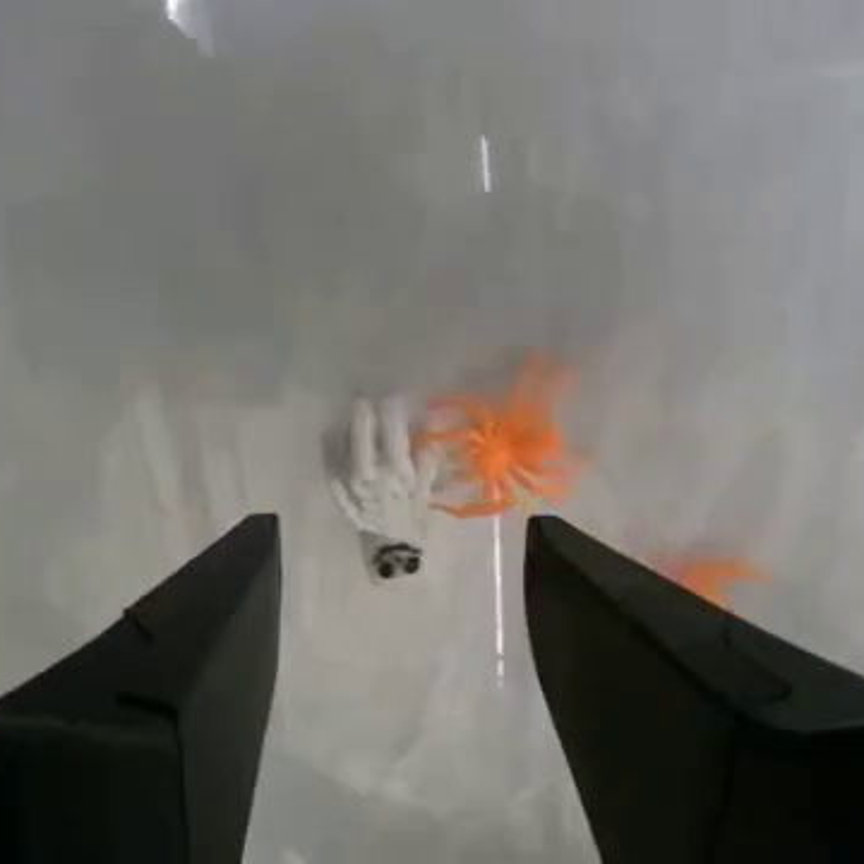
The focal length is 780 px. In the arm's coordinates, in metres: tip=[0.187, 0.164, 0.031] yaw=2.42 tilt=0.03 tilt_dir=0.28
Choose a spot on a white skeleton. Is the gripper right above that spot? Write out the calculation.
White skeleton: at (382, 476)
Where the gripper would land: (408, 462)
Gap right in the picture ≈ -0.005 m
Gap up in the picture ≈ -0.002 m
Picture right, in the arm's axes = (cos(yaw), sin(yaw)) = (cos(2.42), sin(2.42)) = (-0.751, 0.661)
Picture up, in the arm's axes = (-sin(yaw), cos(yaw)) = (-0.661, -0.751)
Move = gap right * picture right + gap up * picture up = -0.005 * (-0.751, 0.661) + (-0.002) * (-0.661, -0.751) = (0.005, -0.002) m
Goal = tip + move = (0.187, 0.164) + (0.005, -0.002) = (0.192, 0.162) m
Length of the move = sqrt(0.005^2 + (-0.002)^2) = 0.005 m
Lined up (within 0.02 m)? 0.005 < 0.02, so yes
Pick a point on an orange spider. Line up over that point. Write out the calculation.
Orange spider: at (495, 450)
Where the gripper would land: (408, 462)
Gap right in the picture ≈ 0.015 m
Gap up in the picture ≈ 0.001 m
Picture right, in the arm's axes = (cos(yaw), sin(yaw)) = (cos(2.42), sin(2.42)) = (-0.751, 0.661)
Picture up, in the arm's axes = (-sin(yaw), cos(yaw)) = (-0.661, -0.751)
Move = gap right * picture right + gap up * picture up = 0.015 * (-0.751, 0.661) + 0.001 * (-0.661, -0.751) = (-0.012, 0.009) m
Goal = tip + move = (0.187, 0.164) + (-0.012, 0.009) = (0.175, 0.173) m
Length of the move = sqrt((-0.012)^2 + 0.009^2) = 0.015 m
Lined up before moving (within 0.02 m)? 0.015 < 0.02, so yes
